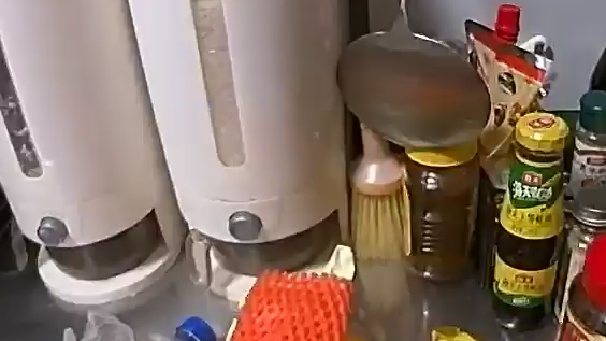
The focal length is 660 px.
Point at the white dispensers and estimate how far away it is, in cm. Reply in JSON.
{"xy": [215, 42], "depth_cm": 43.1}
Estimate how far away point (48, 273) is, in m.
0.58
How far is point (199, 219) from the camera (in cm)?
53.1
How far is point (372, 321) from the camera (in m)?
0.55
